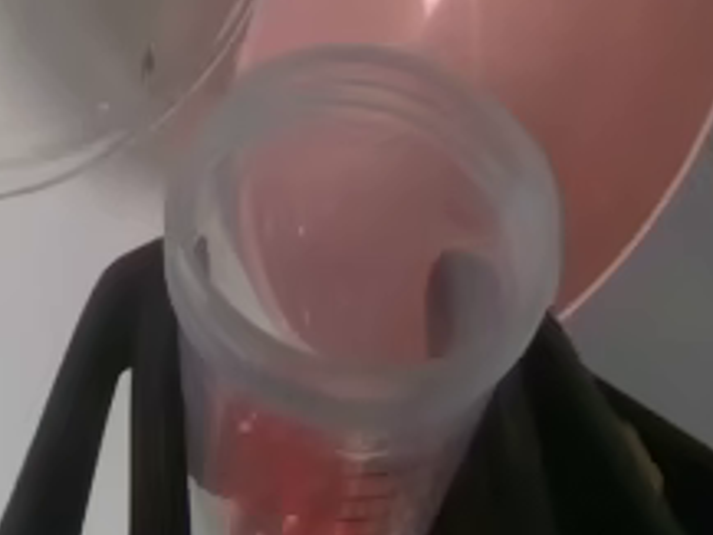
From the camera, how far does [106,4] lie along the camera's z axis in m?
0.24

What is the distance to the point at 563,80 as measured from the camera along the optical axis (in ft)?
0.96

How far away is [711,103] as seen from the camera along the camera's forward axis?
0.28m

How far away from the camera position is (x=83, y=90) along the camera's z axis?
0.25 m

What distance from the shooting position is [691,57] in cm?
28.0
